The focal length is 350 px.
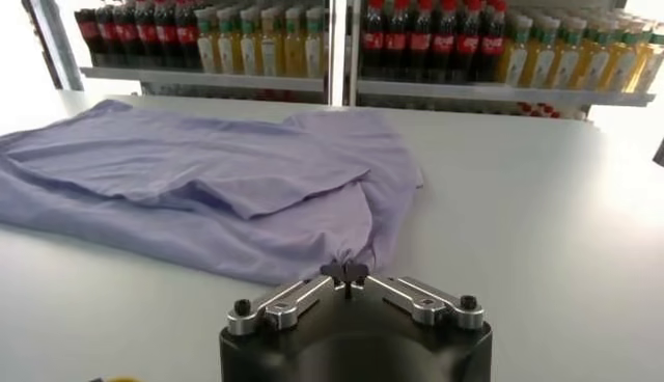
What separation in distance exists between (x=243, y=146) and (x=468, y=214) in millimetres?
301

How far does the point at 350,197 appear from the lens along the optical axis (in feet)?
1.221

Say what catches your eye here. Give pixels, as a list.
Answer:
- T-shirt (209, 176)

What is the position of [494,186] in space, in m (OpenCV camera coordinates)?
(0.188, -0.010, 0.408)

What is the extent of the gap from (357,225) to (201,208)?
0.158 metres

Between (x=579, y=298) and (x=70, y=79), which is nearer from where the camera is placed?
(x=579, y=298)

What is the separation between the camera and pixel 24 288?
263 millimetres

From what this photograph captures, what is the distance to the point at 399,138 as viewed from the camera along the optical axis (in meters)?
0.515

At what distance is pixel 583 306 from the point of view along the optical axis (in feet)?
0.850

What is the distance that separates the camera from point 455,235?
32.9 cm

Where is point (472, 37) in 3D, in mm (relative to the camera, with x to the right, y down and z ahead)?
(400, -459, 1001)

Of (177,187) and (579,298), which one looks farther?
(177,187)

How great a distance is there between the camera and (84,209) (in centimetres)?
33.9

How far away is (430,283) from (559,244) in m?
0.143

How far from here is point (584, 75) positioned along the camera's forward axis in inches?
39.22

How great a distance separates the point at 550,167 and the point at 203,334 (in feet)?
1.474

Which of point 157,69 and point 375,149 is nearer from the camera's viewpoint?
point 375,149

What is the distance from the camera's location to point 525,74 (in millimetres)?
1031
